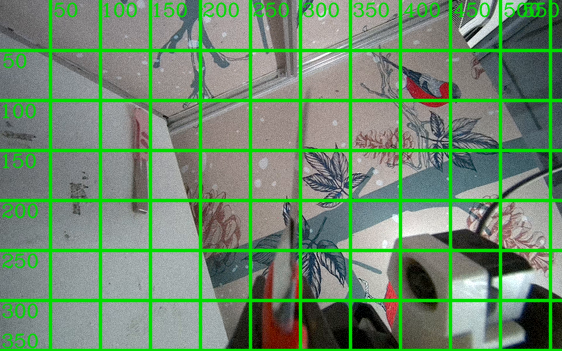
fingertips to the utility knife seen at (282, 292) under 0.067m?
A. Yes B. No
A. Yes
